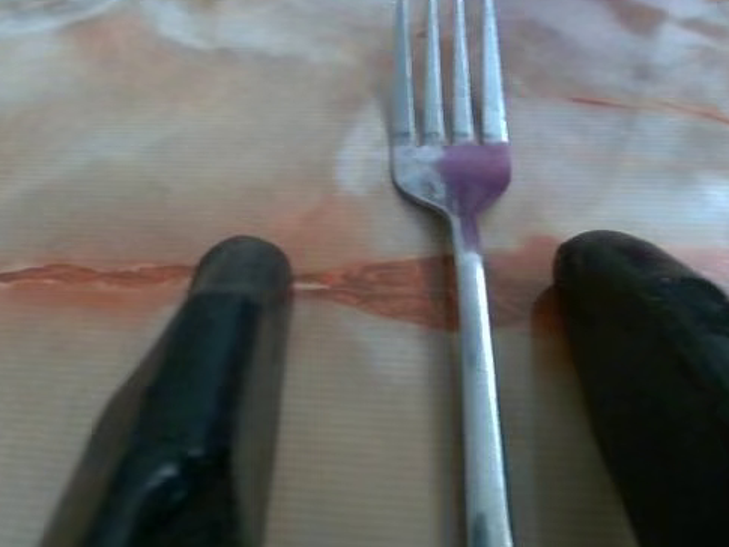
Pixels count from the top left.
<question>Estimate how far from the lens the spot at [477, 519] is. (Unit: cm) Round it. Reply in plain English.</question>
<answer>In this image, the depth of the spot at [477, 519] is roughly 8 centimetres.</answer>
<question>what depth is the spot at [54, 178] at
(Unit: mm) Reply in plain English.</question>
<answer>Seen from the camera, the spot at [54, 178] lies at a depth of 118 millimetres.</answer>
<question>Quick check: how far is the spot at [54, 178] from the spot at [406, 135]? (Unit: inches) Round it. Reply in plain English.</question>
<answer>The distance from the spot at [54, 178] to the spot at [406, 135] is 3 inches.</answer>
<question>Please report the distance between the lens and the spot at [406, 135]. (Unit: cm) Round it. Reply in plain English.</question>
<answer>Relative to the camera, the spot at [406, 135] sits at a depth of 12 centimetres.</answer>
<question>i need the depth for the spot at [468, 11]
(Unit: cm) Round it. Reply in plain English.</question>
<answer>The estimated depth of the spot at [468, 11] from the camera is 14 centimetres.</answer>
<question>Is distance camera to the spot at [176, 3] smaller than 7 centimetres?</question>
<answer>Nope</answer>
